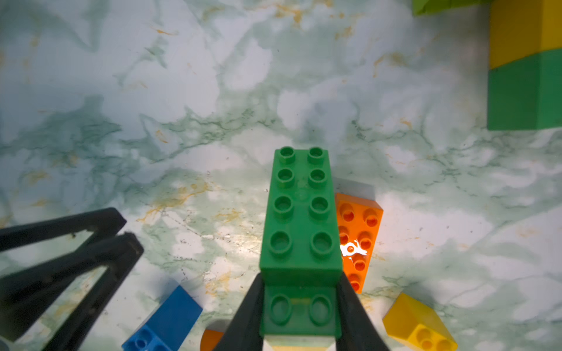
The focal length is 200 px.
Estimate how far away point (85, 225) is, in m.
0.126
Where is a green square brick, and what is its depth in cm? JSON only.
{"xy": [301, 256], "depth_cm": 7.6}
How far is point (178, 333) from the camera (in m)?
0.159
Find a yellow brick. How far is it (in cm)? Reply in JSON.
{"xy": [519, 38], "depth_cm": 11.2}
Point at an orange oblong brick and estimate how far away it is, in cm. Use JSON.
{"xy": [360, 212], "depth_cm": 13.8}
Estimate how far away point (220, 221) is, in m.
0.169
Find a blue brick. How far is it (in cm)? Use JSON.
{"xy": [164, 330], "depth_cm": 15.3}
